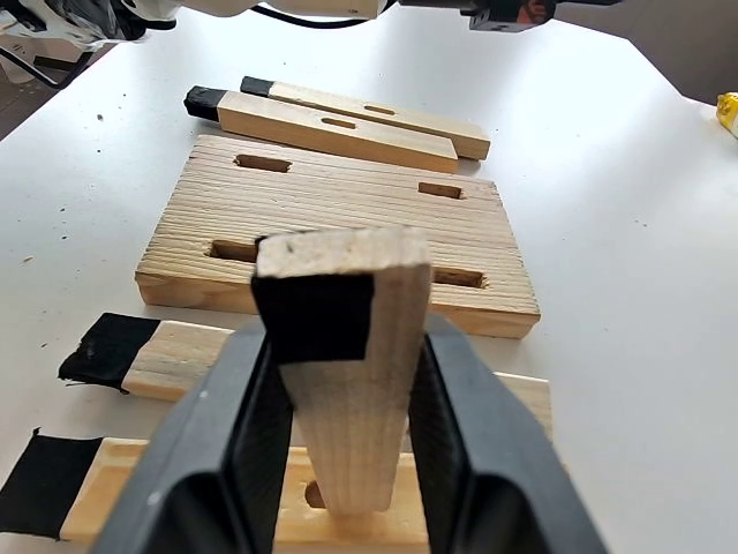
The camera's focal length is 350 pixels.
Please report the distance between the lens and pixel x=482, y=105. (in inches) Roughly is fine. Around 17 in.
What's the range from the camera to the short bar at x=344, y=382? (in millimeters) Depth: 77 mm.
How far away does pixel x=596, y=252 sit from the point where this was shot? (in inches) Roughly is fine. I'd estimate 12 in.
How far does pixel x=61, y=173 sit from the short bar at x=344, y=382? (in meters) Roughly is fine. I'd say 0.29 m.
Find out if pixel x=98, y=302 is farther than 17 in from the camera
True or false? false
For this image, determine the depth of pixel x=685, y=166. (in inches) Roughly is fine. I'd estimate 16 in.
